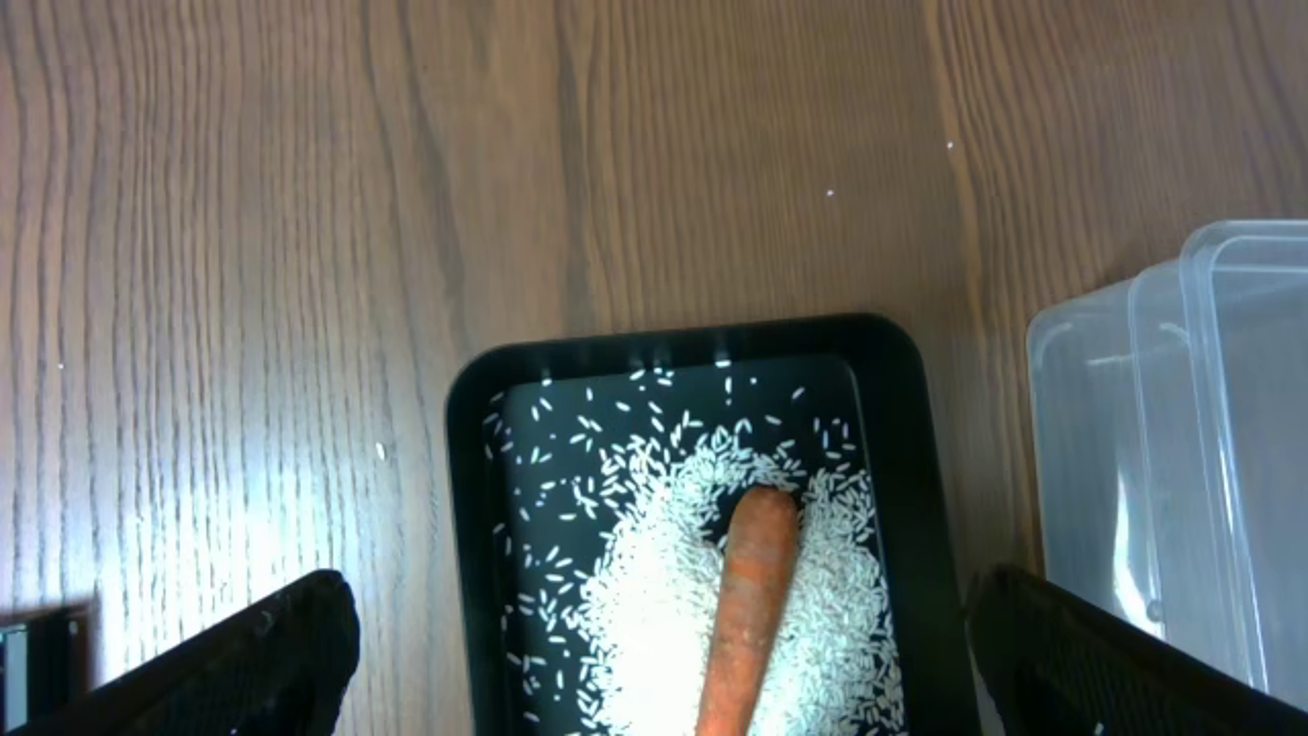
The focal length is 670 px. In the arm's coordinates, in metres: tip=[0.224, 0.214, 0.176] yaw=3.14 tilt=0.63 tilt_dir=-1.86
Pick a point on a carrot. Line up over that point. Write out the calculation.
Carrot: at (765, 520)
Where the gripper would land: (564, 513)
Offset right in the picture ≈ 0.077 m
Offset up in the picture ≈ -0.001 m
Picture right, in the arm's axes = (cos(yaw), sin(yaw)) = (cos(3.14), sin(3.14)) = (-1.000, 0.002)
Picture up, in the arm's axes = (-sin(yaw), cos(yaw)) = (-0.002, -1.000)
Move = offset right × picture right + offset up × picture up = 0.077 × (-1.000, 0.002) + (-0.001) × (-0.002, -1.000) = (-0.077, 0.001) m
New position = tip + move = (0.224, 0.214) + (-0.077, 0.001) = (0.147, 0.215) m
Length of the move = √((-0.077)² + 0.001²) = 0.077 m
Lined up to begin with (within 0.02 m)? 0.077 ≥ 0.02, so no
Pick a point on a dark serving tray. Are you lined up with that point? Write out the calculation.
Dark serving tray: at (847, 356)
Where the gripper would land: (564, 513)
Offset right in the picture ≈ 0.124 m
Offset up in the picture ≈ 0.069 m
Picture right, in the arm's axes = (cos(yaw), sin(yaw)) = (cos(3.14), sin(3.14)) = (-1.000, 0.002)
Picture up, in the arm's axes = (-sin(yaw), cos(yaw)) = (-0.002, -1.000)
Move = offset right × picture right + offset up × picture up = 0.124 × (-1.000, 0.002) + 0.069 × (-0.002, -1.000) = (-0.124, -0.069) m
New position = tip + move = (0.224, 0.214) + (-0.124, -0.069) = (0.100, 0.145) m
Length of the move = √((-0.124)² + (-0.069)²) = 0.142 m
Lined up (within 0.02 m)? 0.142 ≥ 0.02, so no
